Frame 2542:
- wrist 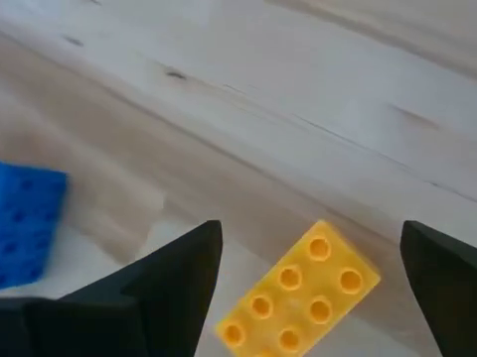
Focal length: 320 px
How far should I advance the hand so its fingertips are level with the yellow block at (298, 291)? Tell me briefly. Estimated 0.6 centimetres.
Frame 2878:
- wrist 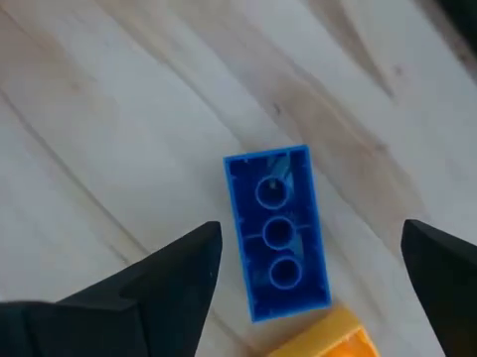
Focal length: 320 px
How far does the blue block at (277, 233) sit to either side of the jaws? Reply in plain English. 1.2 centimetres to the left to line up with the blue block at (277, 233).
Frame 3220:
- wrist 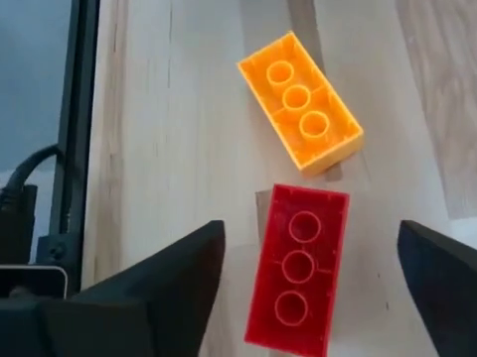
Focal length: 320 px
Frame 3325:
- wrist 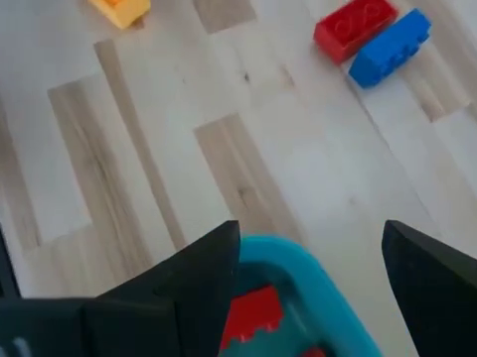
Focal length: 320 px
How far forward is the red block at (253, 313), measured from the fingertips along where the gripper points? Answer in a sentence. I'd say 5.2 centimetres.
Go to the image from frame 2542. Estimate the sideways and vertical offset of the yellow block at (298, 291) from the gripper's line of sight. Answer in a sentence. Shift 0.4 centimetres to the left and 2.9 centimetres down.
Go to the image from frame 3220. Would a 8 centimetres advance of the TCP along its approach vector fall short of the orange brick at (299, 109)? Nope.
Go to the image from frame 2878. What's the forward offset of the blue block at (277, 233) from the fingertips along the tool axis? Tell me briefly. Roughly 1.1 centimetres.
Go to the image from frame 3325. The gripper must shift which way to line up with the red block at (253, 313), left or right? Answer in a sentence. For the red block at (253, 313), it's left.
